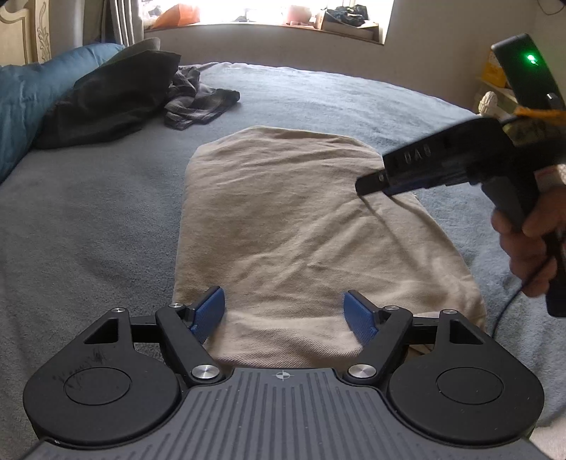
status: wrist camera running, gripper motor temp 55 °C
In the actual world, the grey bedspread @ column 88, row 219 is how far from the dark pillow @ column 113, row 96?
28.3 cm
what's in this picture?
A black gripper with blue-tipped fingers is over a beige piece of cloth on a grey-covered bed, with a hand holding a black device at the right.
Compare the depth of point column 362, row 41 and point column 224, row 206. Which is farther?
point column 362, row 41
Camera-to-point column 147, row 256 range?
20.4 cm
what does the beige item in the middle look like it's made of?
fabric
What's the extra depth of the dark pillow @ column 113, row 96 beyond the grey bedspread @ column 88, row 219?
13.2 cm
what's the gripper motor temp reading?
The gripper motor temp is 55 °C.
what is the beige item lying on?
the grey bedspread
